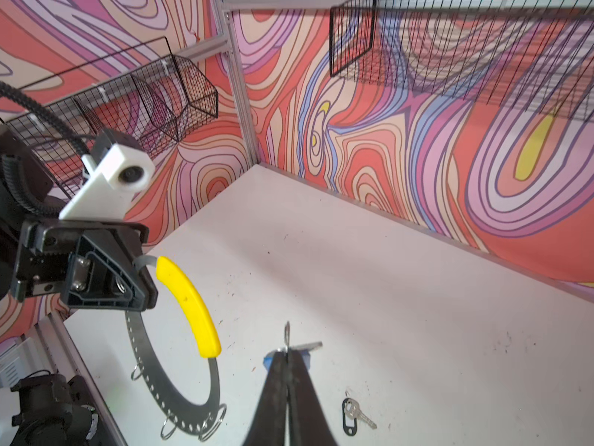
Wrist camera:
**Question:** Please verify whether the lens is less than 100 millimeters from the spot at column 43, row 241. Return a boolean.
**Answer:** false

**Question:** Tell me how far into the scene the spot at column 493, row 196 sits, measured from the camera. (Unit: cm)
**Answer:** Roughly 56.2 centimeters from the viewpoint.

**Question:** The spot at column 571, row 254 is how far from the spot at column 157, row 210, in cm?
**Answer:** Around 100.2 centimeters, point to point.

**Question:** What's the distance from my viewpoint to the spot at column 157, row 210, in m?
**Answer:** It's roughly 0.738 meters from the lens.

